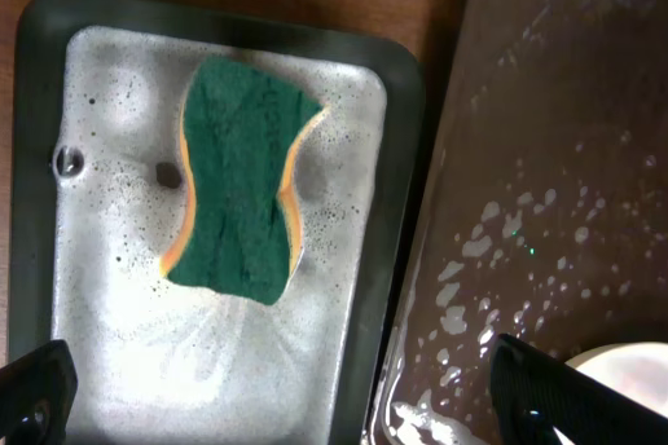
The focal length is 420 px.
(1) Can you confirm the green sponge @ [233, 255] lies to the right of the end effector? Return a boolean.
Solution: false
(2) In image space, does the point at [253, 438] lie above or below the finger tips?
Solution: below
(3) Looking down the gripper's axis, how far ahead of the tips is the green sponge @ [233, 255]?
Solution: approx. 0.111 metres
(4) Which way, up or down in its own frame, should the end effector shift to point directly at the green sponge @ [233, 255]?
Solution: down
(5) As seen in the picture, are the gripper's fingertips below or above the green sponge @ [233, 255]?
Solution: below
